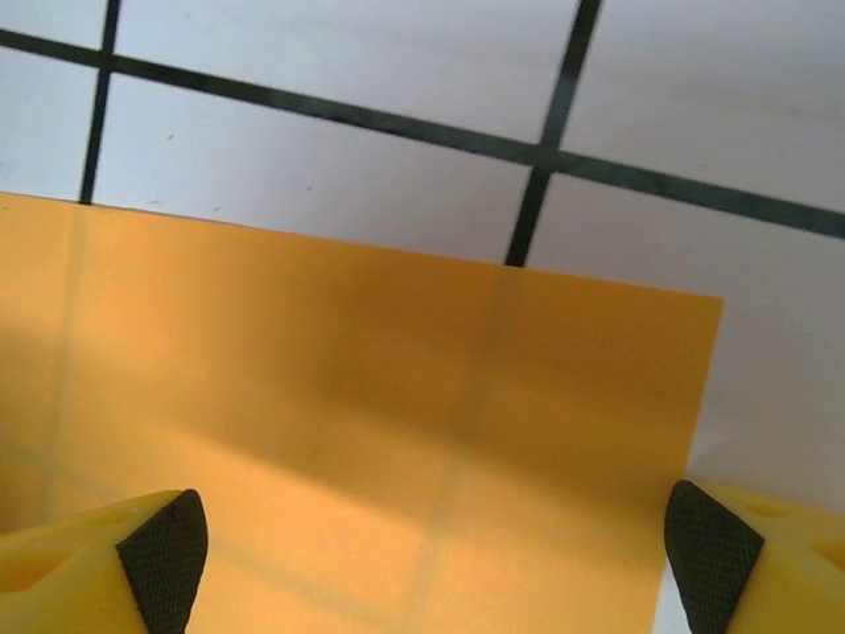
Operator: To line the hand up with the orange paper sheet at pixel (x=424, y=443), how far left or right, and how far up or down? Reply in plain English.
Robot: Correction is 0.2 cm left and 0.4 cm up.
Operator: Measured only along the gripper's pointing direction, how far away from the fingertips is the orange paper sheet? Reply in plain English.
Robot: Still 1.5 cm.
